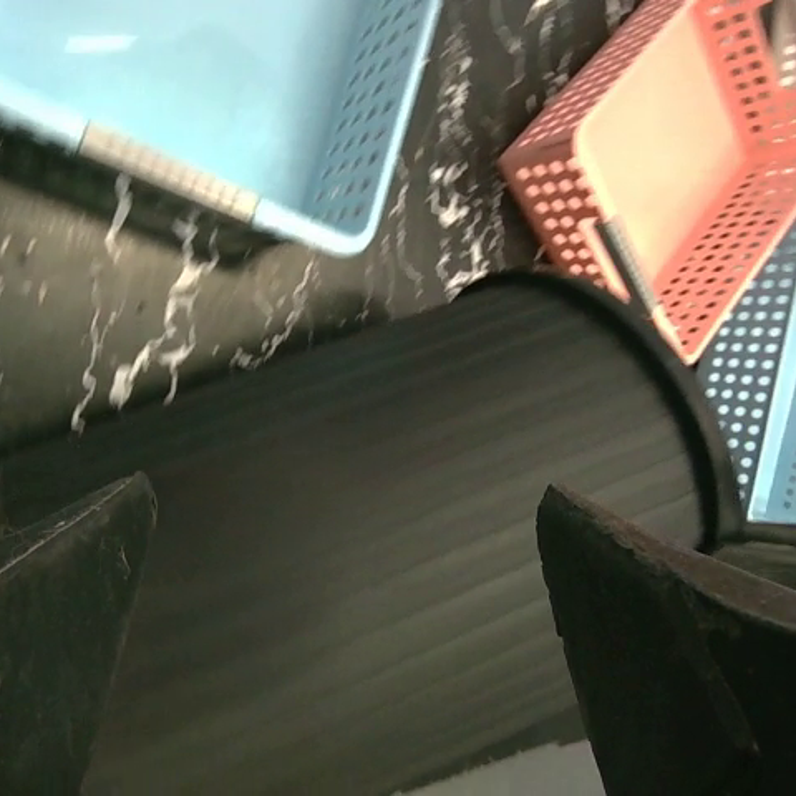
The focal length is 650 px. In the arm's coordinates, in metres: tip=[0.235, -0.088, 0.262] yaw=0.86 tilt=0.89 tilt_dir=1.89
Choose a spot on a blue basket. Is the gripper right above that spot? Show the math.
Blue basket: at (264, 111)
Going straight down, the gripper lands at: (108, 382)
Error right in the picture ≈ 0.095 m
Error up in the picture ≈ 0.155 m
Picture right, in the arm's axes = (cos(yaw), sin(yaw)) = (cos(0.86), sin(0.86)) = (0.652, 0.758)
Picture up, in the arm's axes = (-sin(yaw), cos(yaw)) = (-0.758, 0.652)
Move = error right × picture right + error up × picture up = 0.095 × (0.652, 0.758) + 0.155 × (-0.758, 0.652) = (-0.056, 0.173) m
Goal = tip + move = (0.235, -0.088) + (-0.056, 0.173) = (0.179, 0.085) m
Distance to move = √((-0.056)² + 0.173²) = 0.182 m
Lined up (within 0.02 m)? 0.182 ≥ 0.02, so no
